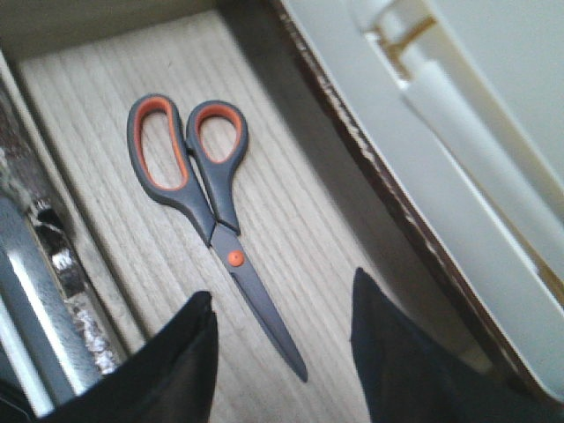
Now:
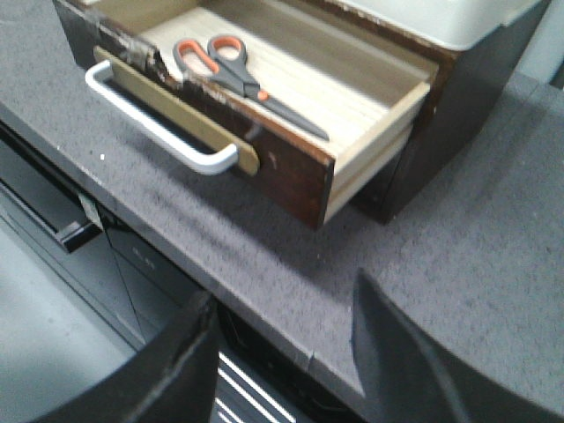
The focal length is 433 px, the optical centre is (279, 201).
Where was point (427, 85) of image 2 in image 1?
hidden
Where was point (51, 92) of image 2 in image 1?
out of view
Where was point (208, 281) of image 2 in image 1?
out of view
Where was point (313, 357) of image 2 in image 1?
out of view
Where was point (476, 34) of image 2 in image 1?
out of view
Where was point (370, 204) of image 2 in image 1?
hidden
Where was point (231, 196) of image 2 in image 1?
hidden
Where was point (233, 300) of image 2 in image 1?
out of view
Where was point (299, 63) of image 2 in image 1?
[316, 188]
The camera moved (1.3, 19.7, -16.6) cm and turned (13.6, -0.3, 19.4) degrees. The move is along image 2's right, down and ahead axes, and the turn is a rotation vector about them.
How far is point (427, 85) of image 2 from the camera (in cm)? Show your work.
Same point in image 1: hidden, so can't triangulate
Depth: about 35.4 cm
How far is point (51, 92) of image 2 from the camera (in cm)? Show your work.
Same point in image 1: out of view, so can't triangulate
Depth: about 58.2 cm
